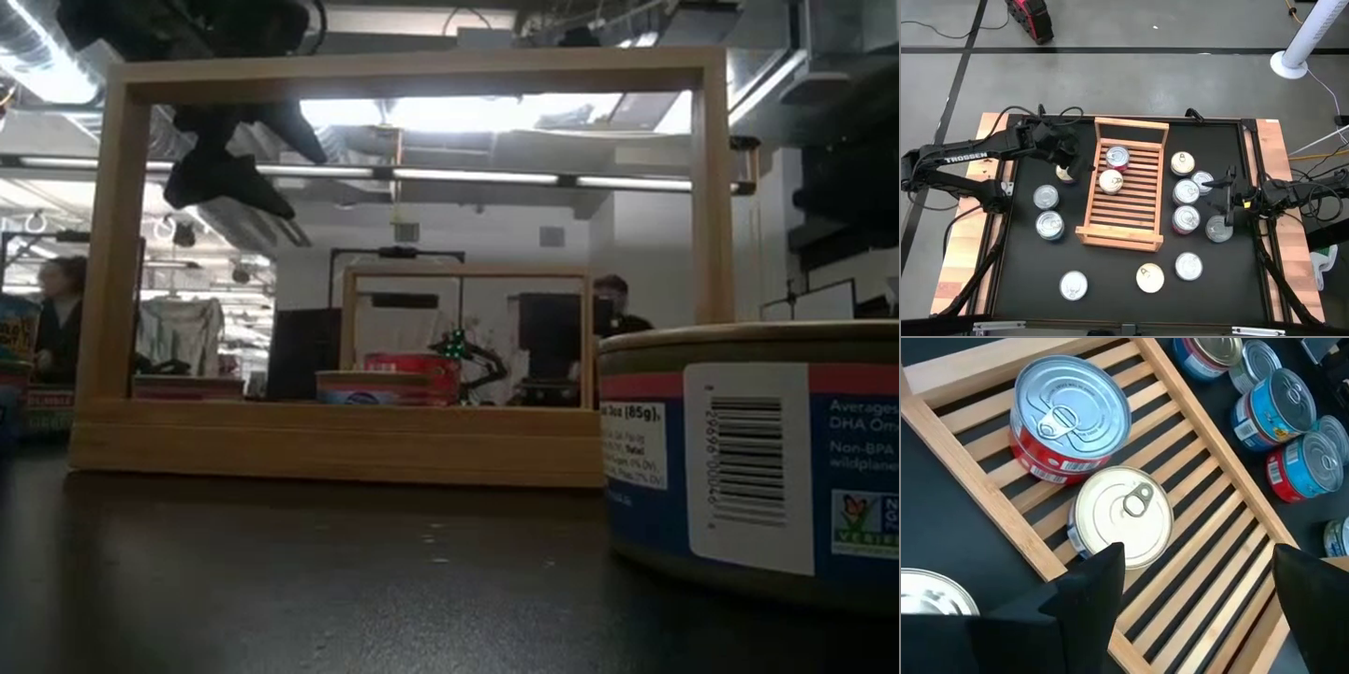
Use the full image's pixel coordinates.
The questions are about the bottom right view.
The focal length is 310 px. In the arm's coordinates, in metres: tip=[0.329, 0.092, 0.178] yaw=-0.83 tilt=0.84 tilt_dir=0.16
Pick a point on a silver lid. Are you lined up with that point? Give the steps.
Silver lid: at (1070, 418)
Where the gripper would land if it went straight down: (1070, 587)
Error right in the picture: about -0.029 m
Error up in the picture: about 0.118 m
Picture right, in the arm's axes = (cos(yaw), sin(yaw)) = (cos(-0.83), sin(-0.83)) = (0.675, -0.738)
Picture up, in the arm's axes = (-sin(yaw), cos(yaw)) = (0.738, 0.675)
Move = error right * picture right + error up * picture up = -0.029 * (0.675, -0.738) + 0.118 * (0.738, 0.675) = (0.068, 0.101) m
New position = tip + move = (0.329, 0.092) + (0.068, 0.101) = (0.397, 0.193) m
Length of the move = sqrt(0.068^2 + 0.101^2) = 0.122 m
Lined up (within 0.02 m)? 0.122 >= 0.02, so no
